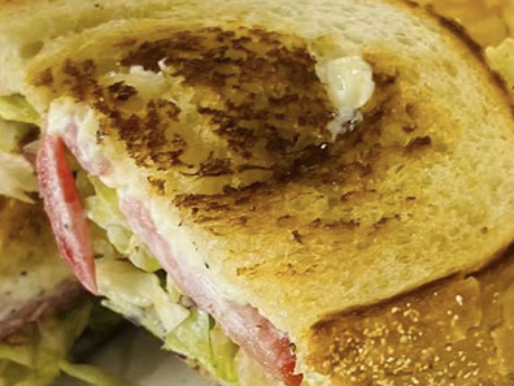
depth from camera for the sandwich at (316, 203)
A: 28cm
B: 20cm
C: 14cm
D: 40cm
Answer:
A
The sliced meat at (217, 304) is how far from the camera?
A: 29cm
B: 6cm
C: 10cm
D: 17cm
Answer:
A
How far is point (405, 170) located from the tomato slice at (65, 209)?
A: 5cm
B: 8cm
Answer:
B
Tell me if the tomato slice at (65, 209) is beyond 10cm from the camera.
A: No
B: Yes
Answer:
B
